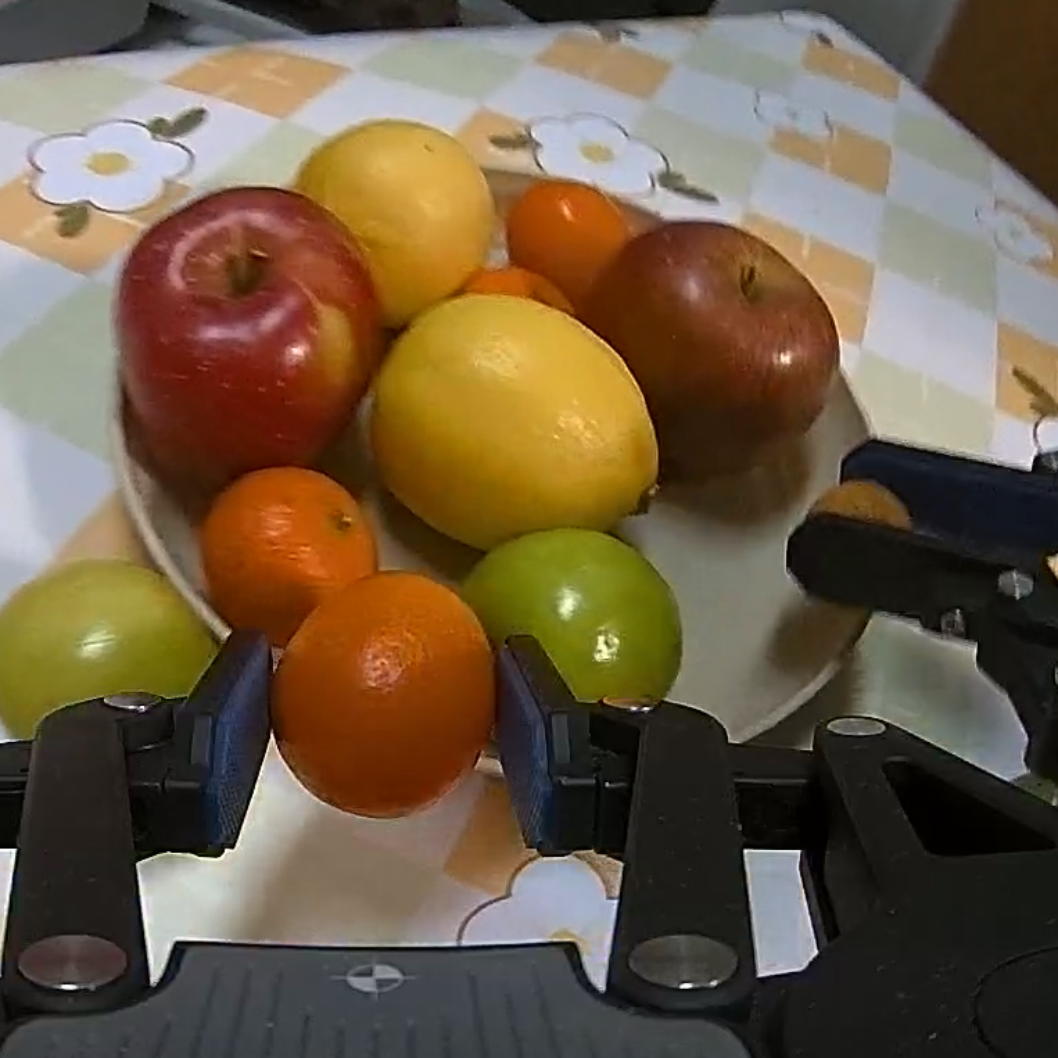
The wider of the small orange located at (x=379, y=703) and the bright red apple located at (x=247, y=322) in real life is the bright red apple.
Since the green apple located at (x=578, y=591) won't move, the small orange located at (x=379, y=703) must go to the right in the image to meet it.
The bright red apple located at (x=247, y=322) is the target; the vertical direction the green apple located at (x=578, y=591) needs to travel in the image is up.
